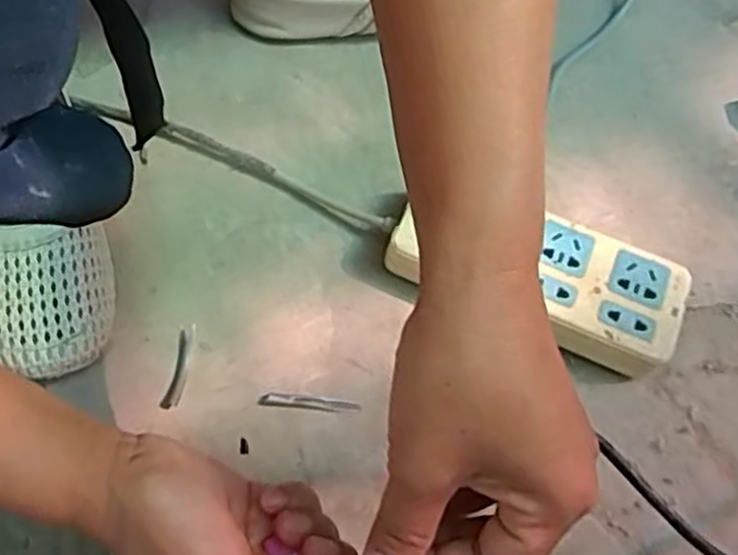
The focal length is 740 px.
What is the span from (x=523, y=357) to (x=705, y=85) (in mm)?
477

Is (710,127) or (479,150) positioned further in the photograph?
(710,127)

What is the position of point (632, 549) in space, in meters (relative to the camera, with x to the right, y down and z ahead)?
(0.152, 0.161, 0.471)

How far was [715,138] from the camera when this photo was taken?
0.619 m

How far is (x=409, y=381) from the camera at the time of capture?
267mm

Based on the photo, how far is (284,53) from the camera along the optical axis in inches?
23.73

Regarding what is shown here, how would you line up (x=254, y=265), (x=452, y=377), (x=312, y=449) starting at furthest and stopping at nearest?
(x=254, y=265) → (x=312, y=449) → (x=452, y=377)

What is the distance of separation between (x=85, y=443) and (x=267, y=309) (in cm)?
21.4

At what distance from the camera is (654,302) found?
50.2 cm

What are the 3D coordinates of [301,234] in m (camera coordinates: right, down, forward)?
(-0.050, -0.031, 0.532)

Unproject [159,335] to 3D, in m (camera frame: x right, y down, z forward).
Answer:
(-0.142, 0.039, 0.483)

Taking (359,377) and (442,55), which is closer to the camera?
(442,55)

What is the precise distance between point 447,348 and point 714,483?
320 millimetres

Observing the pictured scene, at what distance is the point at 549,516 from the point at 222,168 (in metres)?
0.367

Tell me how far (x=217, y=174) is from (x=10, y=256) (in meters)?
0.167

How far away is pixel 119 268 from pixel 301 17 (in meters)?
0.255

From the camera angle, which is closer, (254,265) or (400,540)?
(400,540)

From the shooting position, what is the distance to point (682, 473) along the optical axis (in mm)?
498

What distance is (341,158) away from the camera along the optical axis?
56.5 centimetres

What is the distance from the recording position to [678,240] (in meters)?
0.571

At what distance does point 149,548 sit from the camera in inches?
11.12

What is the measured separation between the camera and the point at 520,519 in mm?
272

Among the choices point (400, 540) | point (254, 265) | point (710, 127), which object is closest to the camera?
point (400, 540)
